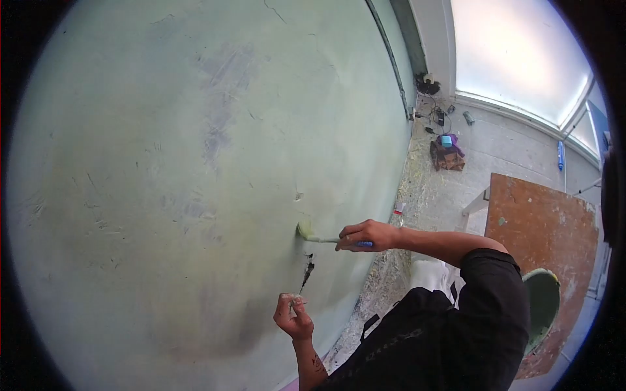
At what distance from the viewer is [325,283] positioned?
733 millimetres

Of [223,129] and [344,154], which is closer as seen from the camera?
[223,129]

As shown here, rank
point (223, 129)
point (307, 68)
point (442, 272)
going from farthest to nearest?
point (442, 272) → point (307, 68) → point (223, 129)

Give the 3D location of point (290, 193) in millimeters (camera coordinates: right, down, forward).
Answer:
(-47, -7, 443)

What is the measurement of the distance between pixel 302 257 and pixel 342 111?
431 millimetres

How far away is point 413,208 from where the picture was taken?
4.311ft

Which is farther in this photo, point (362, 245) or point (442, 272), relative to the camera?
point (442, 272)

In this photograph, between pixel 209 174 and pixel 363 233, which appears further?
pixel 363 233

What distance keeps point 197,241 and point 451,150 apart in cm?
157.8

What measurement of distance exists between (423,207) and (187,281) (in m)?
1.444

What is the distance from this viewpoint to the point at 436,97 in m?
1.277

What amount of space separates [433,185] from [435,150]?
268mm

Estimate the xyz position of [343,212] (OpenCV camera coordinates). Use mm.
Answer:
(108, 54, 689)

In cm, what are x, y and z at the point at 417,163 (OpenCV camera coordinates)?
(80.6, -25.1, 136.7)

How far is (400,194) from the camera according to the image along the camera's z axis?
1.384 m

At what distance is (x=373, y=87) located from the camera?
0.640 metres

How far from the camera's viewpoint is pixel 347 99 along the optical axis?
0.525 metres

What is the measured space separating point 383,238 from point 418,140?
4.329 ft

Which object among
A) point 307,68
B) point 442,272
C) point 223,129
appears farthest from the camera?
point 442,272

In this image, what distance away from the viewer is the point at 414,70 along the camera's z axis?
1140 mm

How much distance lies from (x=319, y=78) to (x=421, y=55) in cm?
114.2

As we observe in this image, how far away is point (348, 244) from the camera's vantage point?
1.397 ft

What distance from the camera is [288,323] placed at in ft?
1.085
